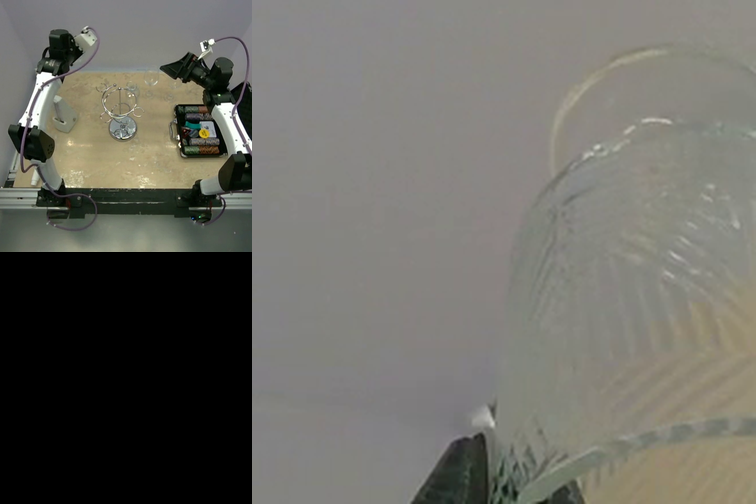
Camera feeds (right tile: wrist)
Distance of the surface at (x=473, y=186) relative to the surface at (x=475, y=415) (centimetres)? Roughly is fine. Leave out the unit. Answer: 26
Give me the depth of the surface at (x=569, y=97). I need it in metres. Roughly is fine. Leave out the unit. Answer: 0.44
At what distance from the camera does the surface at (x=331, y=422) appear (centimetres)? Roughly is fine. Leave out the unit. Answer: 60
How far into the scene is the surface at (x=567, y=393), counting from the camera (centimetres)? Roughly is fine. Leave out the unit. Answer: 12
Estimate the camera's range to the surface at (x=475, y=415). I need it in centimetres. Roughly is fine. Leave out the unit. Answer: 68
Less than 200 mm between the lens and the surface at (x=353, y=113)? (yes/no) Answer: no
